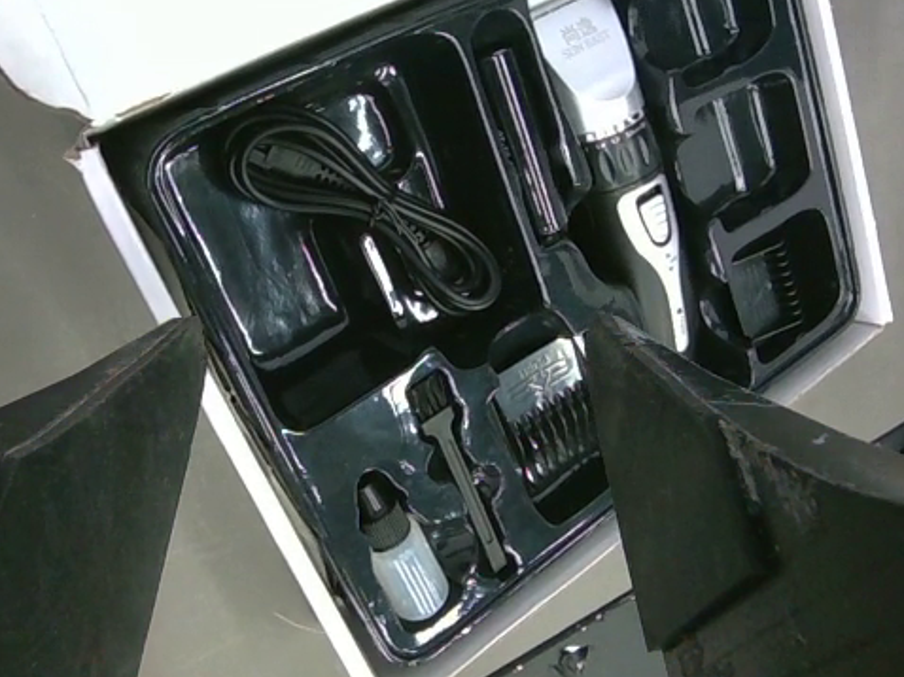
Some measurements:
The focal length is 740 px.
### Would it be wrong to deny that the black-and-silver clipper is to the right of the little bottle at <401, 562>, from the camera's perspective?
yes

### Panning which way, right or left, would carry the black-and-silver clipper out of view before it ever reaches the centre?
left

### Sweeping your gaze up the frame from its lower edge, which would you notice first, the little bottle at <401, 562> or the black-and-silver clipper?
the little bottle

